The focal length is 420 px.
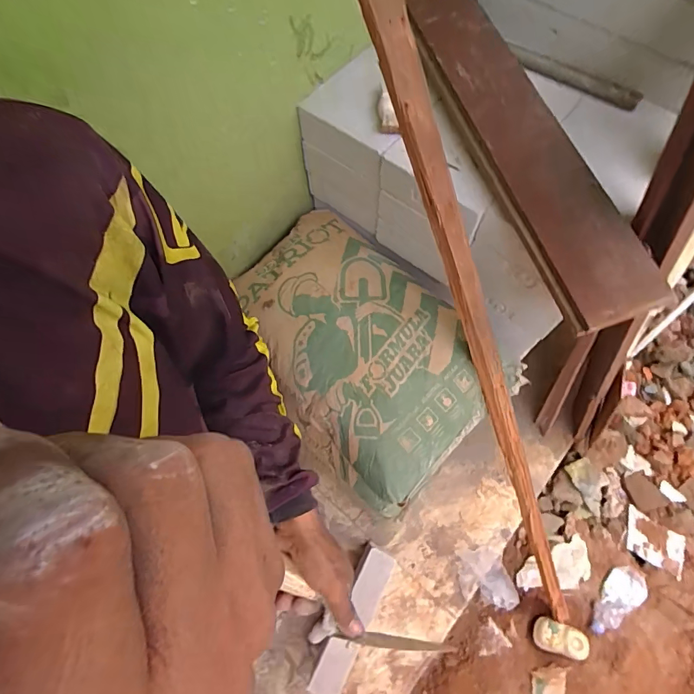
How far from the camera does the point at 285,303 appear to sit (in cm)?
79.8

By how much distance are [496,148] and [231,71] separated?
0.421m

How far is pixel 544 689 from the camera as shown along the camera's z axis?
1195 mm

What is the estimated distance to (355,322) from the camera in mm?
749

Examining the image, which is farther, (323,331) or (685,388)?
(685,388)

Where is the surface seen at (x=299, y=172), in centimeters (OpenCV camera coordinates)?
(-10.5, -38.5, 92.3)

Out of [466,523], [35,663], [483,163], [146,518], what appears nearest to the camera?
[35,663]

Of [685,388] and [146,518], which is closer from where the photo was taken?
[146,518]

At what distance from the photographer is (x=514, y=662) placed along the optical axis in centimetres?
123.2

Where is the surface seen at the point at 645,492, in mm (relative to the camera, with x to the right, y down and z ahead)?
(1035, 504, 1448)

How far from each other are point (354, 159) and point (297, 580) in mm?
707

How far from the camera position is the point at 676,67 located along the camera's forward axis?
28.41 inches

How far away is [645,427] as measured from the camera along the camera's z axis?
1522 mm

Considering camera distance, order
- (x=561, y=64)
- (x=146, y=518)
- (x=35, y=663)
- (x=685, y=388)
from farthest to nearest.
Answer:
(x=685, y=388) → (x=561, y=64) → (x=146, y=518) → (x=35, y=663)

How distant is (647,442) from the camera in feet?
4.924

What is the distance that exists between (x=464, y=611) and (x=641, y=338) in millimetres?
1181

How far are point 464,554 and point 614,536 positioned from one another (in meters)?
0.517

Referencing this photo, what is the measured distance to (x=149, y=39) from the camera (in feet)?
1.823

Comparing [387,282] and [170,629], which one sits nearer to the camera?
[170,629]

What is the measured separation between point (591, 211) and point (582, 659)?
1.301 meters

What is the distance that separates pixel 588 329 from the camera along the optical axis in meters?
0.541

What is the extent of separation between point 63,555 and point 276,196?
3.016ft

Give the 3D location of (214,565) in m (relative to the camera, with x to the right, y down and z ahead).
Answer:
(-0.030, 0.049, 0.094)
